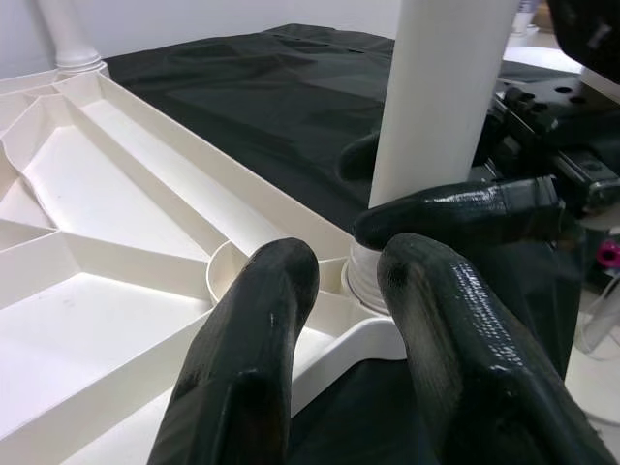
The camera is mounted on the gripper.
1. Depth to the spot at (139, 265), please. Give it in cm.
Approximately 19.8 cm.
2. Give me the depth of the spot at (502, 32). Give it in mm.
It's roughly 112 mm from the lens.
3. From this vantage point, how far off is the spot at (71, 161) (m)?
The depth is 0.315 m.
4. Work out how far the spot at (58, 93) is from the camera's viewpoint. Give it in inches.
14.9 in, roughly.
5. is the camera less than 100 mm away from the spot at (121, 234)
No
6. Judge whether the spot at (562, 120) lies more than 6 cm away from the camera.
Yes
